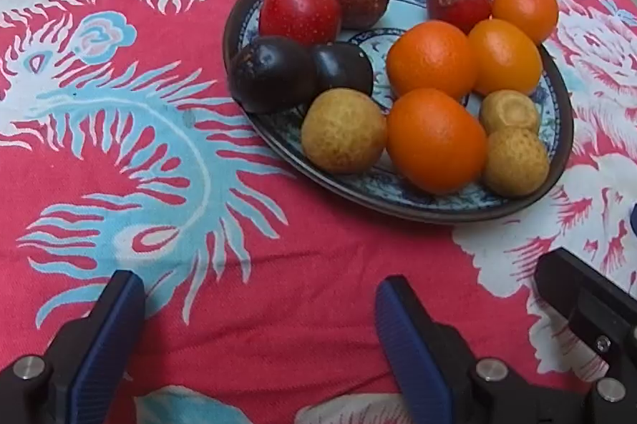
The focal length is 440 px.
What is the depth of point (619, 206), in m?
0.140
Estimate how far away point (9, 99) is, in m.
0.163
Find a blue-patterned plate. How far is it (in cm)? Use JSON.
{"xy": [381, 186], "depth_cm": 13.6}
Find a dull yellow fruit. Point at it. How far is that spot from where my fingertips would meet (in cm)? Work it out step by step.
Where the fingertips would meet: pixel (255, 282), depth: about 13.1 cm
Dull yellow fruit: pixel (345, 126), depth: about 12.1 cm
Forward = object depth - fingertip depth = 12.1 - 13.1 = -1.0 cm
Right of the fingertips: about 2.5 cm
Down from the fingertips: about -4.7 cm
Straight-line distance = sqrt(forward^2 + right^2 + down^2) = sqrt((-1.0)^2 + 2.5^2 + (-4.7)^2) = 5.4 cm
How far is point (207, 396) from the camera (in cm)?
10.7
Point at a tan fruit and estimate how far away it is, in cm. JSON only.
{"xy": [504, 109], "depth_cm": 13.8}
